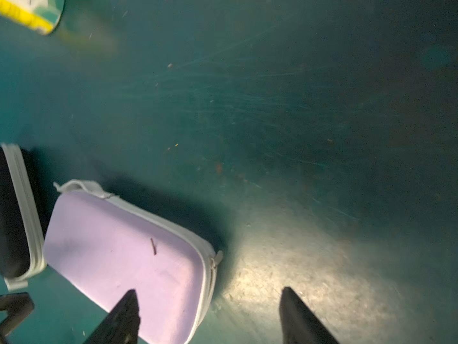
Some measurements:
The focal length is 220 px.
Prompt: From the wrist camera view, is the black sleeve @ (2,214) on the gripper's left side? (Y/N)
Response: Y

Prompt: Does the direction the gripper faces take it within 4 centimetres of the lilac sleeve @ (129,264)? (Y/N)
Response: N

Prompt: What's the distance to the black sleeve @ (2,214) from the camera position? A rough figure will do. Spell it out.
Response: twenty-nine centimetres

